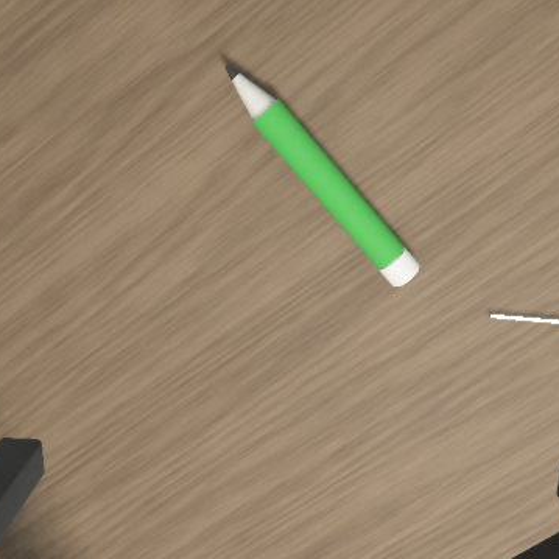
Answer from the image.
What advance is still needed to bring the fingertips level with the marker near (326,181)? 19.6 centimeters
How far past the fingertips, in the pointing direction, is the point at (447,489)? 21.4 centimeters
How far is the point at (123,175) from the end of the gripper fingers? 23.2 centimeters
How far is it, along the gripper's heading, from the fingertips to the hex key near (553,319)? 20.9 centimeters
